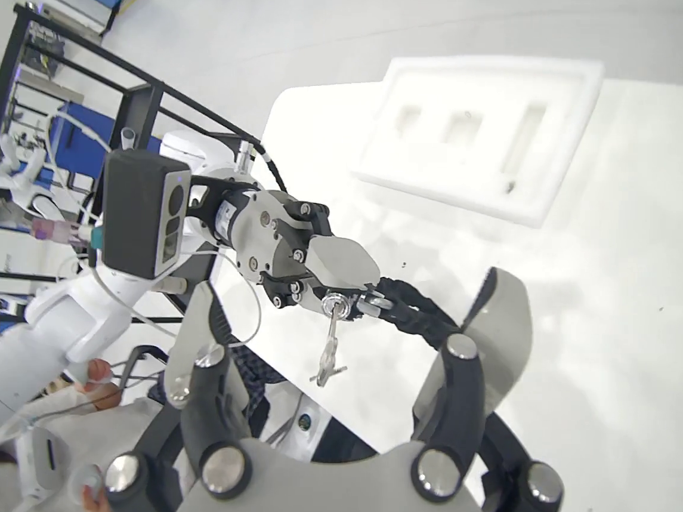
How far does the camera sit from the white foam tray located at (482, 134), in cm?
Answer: The camera is 38.6 cm from the white foam tray located at (482, 134).
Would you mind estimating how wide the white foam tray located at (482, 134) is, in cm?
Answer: I'd say 21.6 cm.
